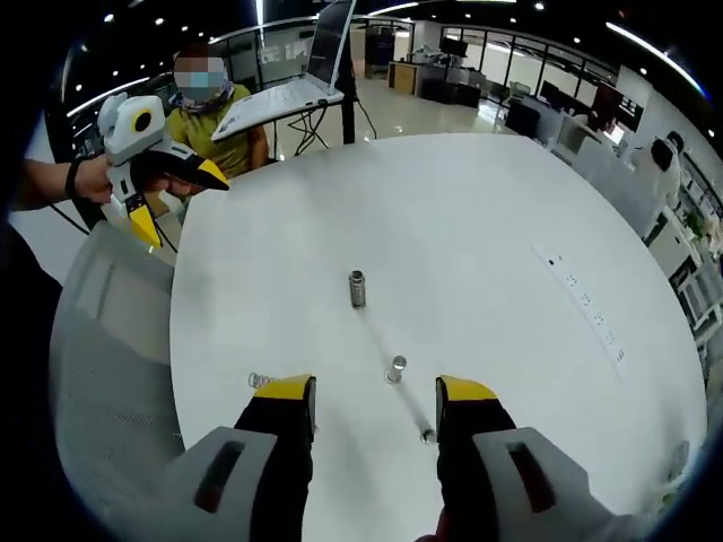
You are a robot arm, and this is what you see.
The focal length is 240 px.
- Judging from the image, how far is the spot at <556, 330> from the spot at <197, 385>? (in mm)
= 463
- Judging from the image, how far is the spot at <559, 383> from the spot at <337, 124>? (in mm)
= 3060
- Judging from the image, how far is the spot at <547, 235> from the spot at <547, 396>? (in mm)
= 298
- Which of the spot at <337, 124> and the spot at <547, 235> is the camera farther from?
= spot at <337, 124>
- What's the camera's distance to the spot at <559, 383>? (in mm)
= 207
